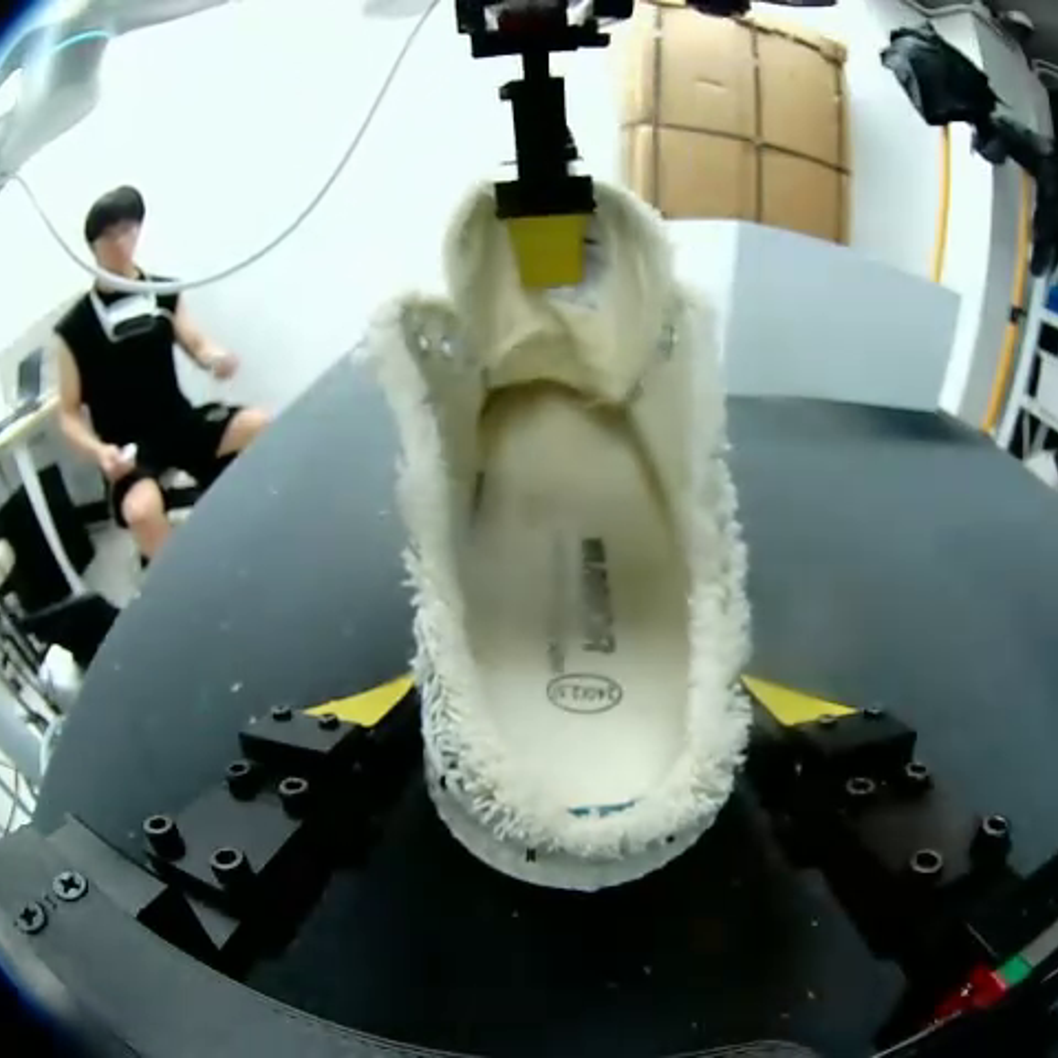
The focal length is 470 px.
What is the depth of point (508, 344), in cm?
17.0
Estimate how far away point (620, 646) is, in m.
0.119
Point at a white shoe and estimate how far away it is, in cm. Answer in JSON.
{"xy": [574, 556], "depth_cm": 14.3}
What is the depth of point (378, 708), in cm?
8.9
